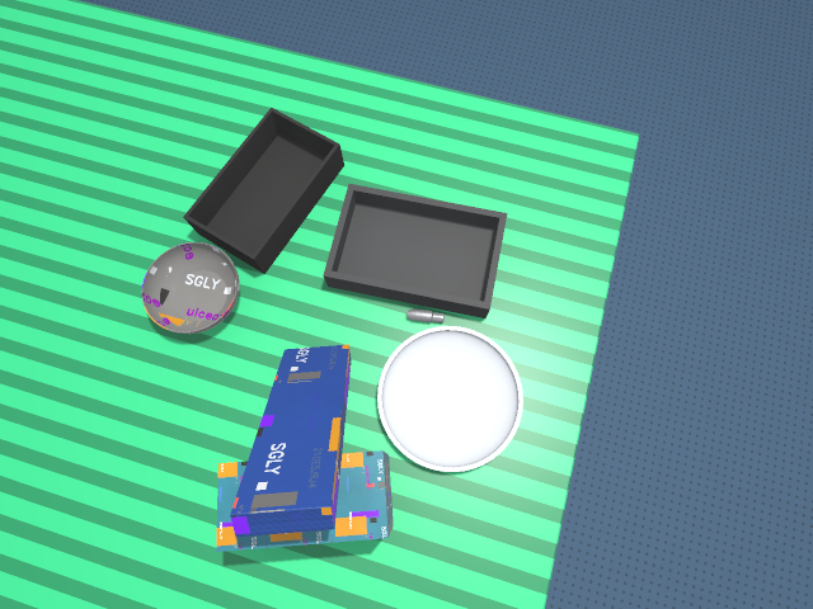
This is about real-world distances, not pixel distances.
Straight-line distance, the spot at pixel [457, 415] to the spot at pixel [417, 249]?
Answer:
0.188 m
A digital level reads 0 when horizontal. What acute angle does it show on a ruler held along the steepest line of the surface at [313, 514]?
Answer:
40°
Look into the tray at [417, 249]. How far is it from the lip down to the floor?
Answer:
0.028 m
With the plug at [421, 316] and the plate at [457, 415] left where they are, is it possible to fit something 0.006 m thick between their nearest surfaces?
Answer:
Yep
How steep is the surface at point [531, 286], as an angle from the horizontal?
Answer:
0°
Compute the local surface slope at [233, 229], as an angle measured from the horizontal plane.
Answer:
0°
